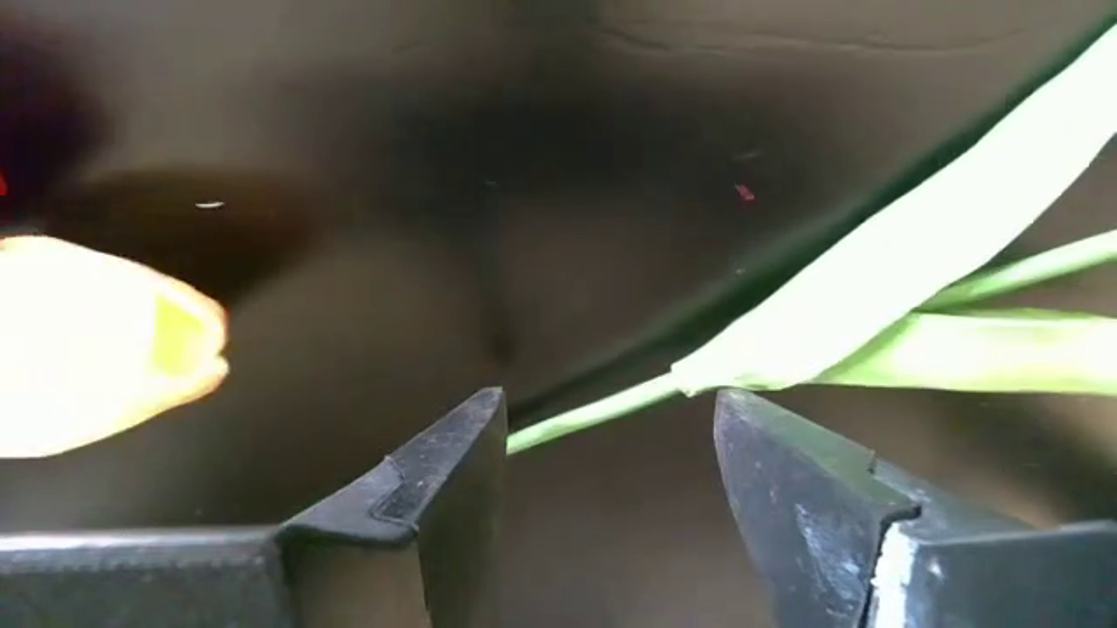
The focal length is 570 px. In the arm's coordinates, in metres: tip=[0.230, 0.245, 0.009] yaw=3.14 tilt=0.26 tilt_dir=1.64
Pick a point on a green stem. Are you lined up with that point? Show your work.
Green stem: pixel (594, 414)
Where the gripper would land: (617, 361)
Error right in the picture: about -0.005 m
Error up in the picture: about -0.015 m
Picture right, in the arm's axes = (cos(yaw), sin(yaw)) = (cos(3.14), sin(3.14)) = (-1.000, 0.002)
Picture up, in the arm's axes = (-sin(yaw), cos(yaw)) = (-0.002, -1.000)
Move = error right * picture right + error up * picture up = -0.005 * (-1.000, 0.002) + (-0.015) * (-0.002, -1.000) = (0.005, 0.015) m
Target = tip + move = (0.230, 0.245) + (0.005, 0.015) = (0.235, 0.260) m
Length of the move = sqrt(0.005^2 + 0.015^2) = 0.016 m
Lined up (within 0.02 m)? 0.016 < 0.02, so yes
